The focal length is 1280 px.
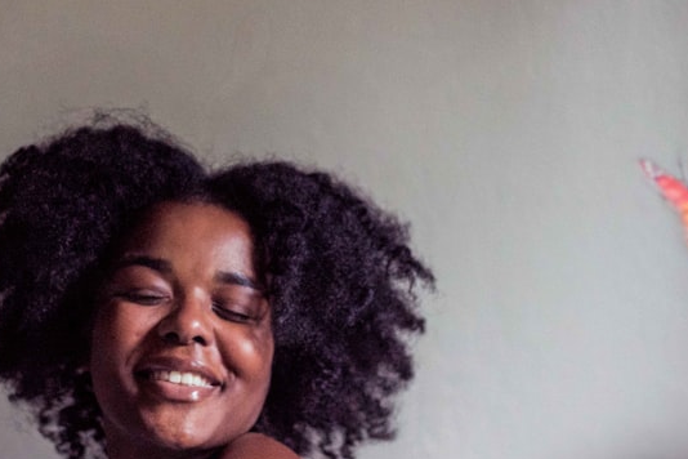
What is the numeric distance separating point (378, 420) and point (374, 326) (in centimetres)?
14

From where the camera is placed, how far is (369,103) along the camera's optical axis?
173 cm

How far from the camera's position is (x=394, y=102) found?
172 cm

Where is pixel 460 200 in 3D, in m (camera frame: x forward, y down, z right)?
(1.69, -0.04, 0.15)

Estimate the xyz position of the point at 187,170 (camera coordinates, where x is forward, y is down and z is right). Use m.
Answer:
(1.41, -0.07, -0.17)

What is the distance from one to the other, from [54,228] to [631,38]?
0.77m

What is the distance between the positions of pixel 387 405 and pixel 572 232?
1.06 feet

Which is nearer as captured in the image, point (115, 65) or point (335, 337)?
point (335, 337)

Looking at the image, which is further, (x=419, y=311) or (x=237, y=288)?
(x=419, y=311)

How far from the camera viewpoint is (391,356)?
4.92 ft

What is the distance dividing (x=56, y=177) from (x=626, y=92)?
0.73 metres

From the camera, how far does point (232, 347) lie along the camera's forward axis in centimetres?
126

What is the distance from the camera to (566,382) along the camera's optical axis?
5.42ft

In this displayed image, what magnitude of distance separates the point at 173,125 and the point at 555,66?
1.70ft

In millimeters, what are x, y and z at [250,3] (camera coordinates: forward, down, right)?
(1768, -314, -130)

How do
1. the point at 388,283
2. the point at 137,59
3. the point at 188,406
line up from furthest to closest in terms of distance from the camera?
the point at 137,59 > the point at 388,283 > the point at 188,406

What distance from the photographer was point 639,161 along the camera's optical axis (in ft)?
5.40

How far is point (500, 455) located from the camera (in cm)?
166

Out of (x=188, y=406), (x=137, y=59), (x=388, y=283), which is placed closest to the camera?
(x=188, y=406)

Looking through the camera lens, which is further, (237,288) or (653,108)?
(653,108)

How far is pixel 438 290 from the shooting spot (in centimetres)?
168

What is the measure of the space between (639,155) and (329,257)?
49cm

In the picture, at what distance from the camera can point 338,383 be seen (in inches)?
57.2
